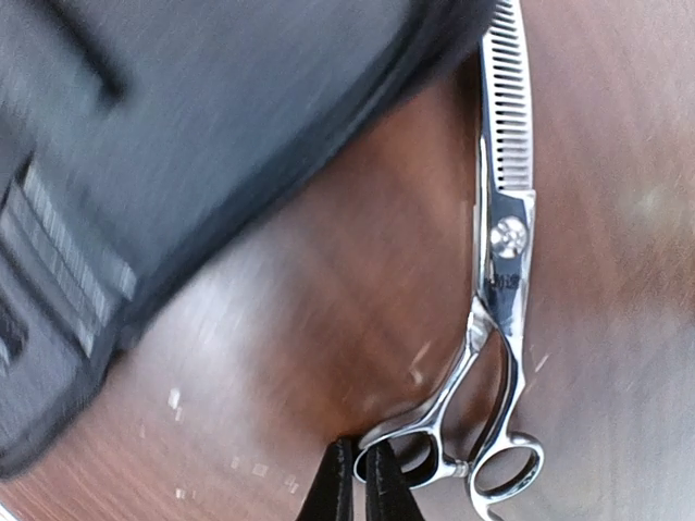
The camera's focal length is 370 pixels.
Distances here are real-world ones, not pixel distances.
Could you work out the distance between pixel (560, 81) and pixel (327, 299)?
2.7 inches
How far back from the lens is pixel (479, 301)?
3.0 inches
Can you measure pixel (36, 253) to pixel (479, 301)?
4.1 inches
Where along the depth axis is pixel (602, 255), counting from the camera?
2.9 inches
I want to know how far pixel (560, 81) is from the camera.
2.4 inches
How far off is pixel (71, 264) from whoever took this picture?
2.8 inches
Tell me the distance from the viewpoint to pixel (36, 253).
2.7 inches
